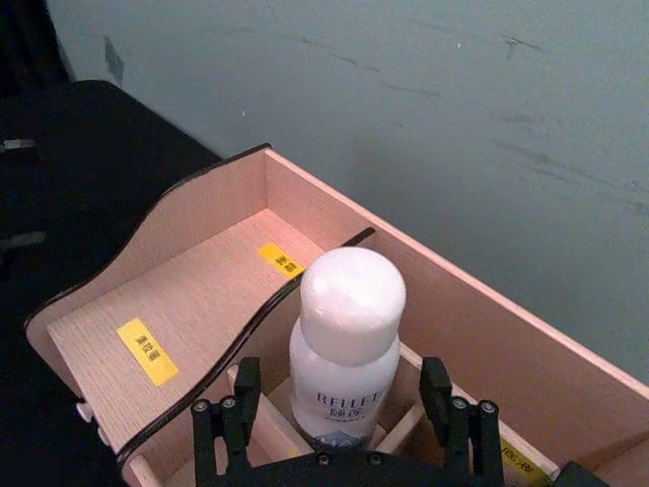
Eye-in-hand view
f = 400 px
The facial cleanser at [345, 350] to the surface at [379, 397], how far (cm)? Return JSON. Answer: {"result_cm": 3.6}
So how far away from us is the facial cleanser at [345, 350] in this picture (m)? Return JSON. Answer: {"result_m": 0.131}
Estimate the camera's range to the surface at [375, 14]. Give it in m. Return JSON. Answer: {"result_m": 0.280}
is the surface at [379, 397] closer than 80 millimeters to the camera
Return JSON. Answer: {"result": false}
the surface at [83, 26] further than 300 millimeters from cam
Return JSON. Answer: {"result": true}
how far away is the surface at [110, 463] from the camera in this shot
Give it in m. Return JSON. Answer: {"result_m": 0.260}
